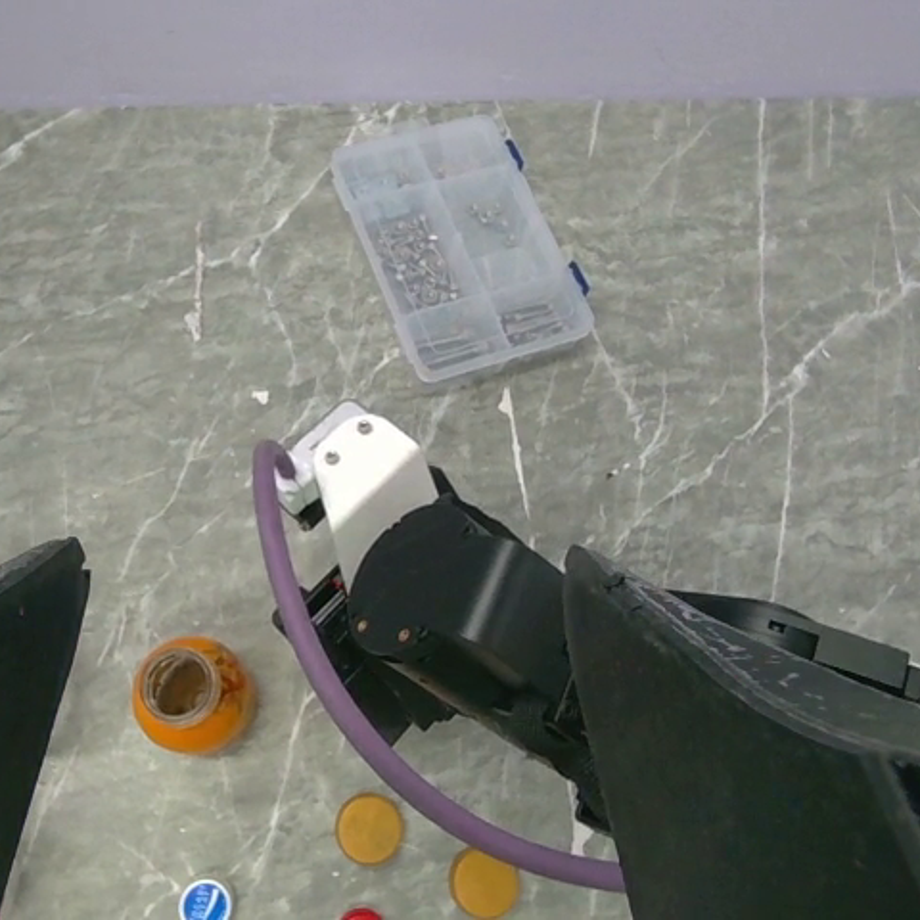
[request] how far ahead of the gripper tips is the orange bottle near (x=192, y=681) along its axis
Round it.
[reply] 0.11 meters
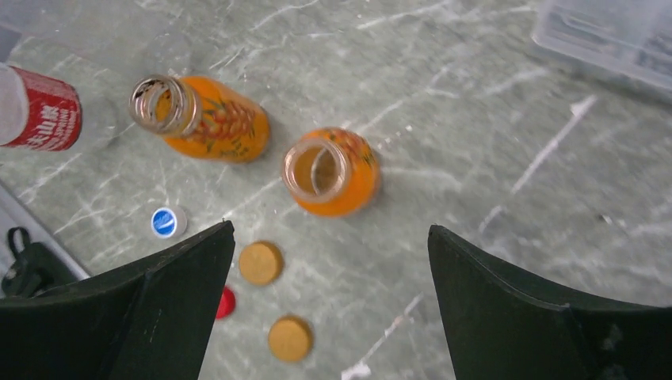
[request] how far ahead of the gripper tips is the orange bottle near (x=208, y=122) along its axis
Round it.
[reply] 0.11 meters
